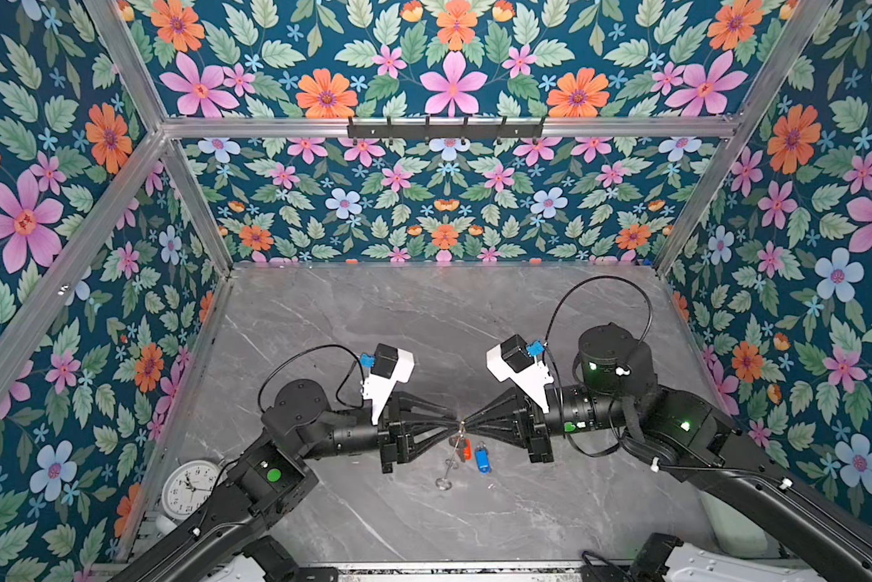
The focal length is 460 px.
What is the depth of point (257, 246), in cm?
122.5
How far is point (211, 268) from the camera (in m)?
1.23
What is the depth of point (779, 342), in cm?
88.5
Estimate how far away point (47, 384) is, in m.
0.70
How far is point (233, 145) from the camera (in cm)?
99.8
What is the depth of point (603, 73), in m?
0.88
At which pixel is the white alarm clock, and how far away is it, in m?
(189, 483), 0.831 m
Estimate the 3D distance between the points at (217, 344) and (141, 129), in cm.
47.6
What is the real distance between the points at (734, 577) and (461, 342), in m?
0.65
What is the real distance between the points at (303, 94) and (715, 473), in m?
0.91
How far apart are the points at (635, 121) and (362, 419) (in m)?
0.83
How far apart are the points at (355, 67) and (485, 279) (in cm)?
58.5
